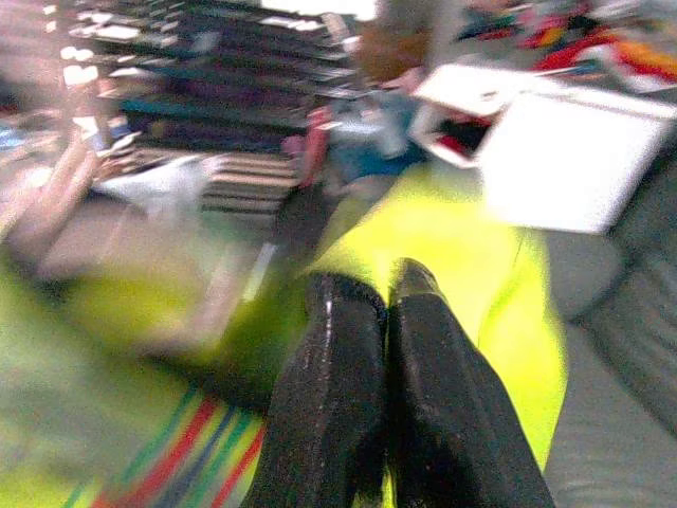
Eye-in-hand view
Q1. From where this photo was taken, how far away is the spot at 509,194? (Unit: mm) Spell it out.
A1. seven hundred ninety-four millimetres

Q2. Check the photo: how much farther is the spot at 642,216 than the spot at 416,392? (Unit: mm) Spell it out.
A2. seven hundred seventy-seven millimetres

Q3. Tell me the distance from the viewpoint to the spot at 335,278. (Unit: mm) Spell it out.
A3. seventy-seven millimetres

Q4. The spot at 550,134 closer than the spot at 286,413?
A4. no

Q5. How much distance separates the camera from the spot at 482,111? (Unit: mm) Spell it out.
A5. seven hundred thirty-three millimetres

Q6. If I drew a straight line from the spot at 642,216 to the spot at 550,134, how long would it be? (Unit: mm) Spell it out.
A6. two hundred seventy-four millimetres

